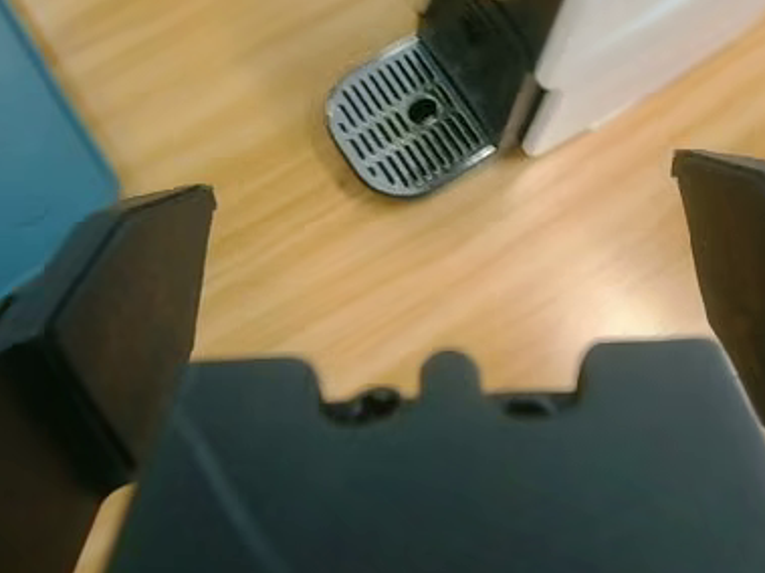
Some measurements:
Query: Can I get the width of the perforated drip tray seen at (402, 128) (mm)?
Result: 71 mm
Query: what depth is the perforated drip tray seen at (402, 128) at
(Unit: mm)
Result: 337 mm
